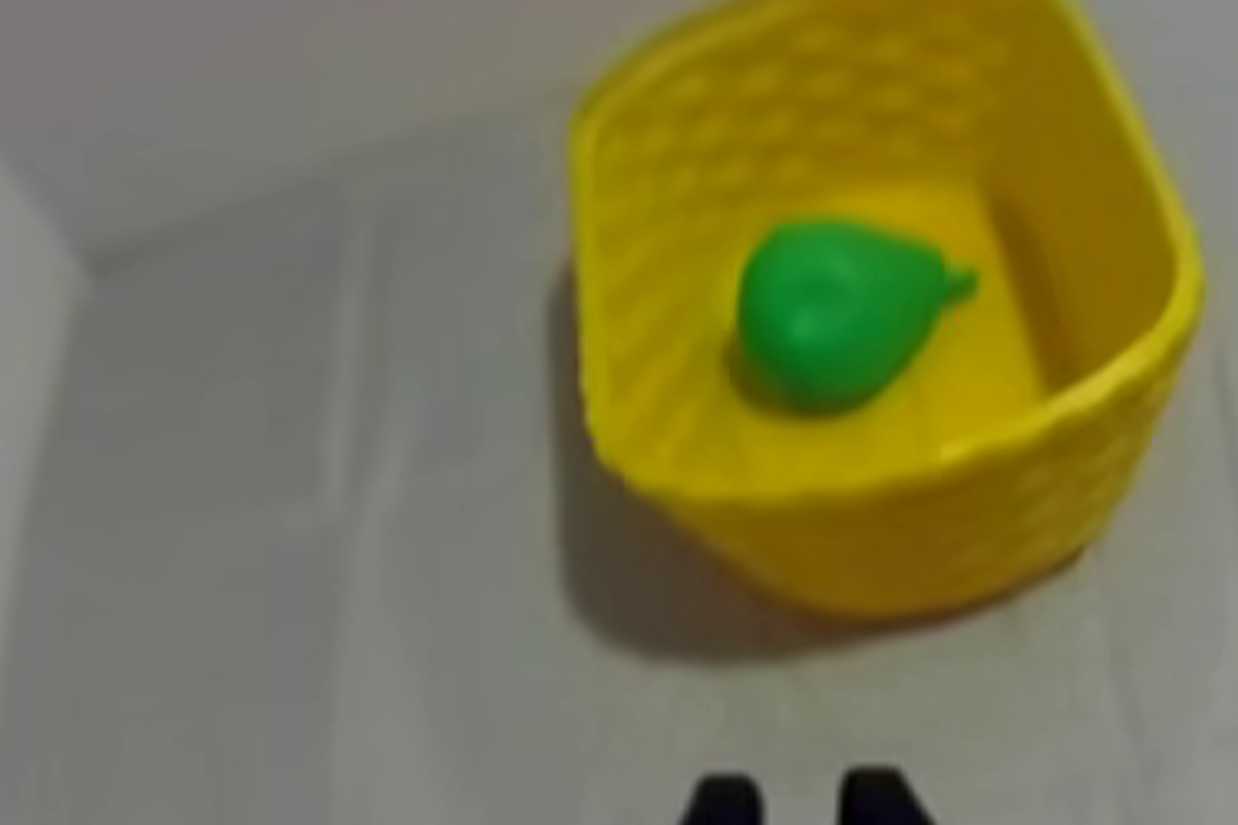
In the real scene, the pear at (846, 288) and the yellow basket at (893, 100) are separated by 11 cm, point to point.
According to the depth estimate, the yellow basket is 51 cm from the camera.
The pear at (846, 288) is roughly 7 cm across.
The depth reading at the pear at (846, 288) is 46 cm.
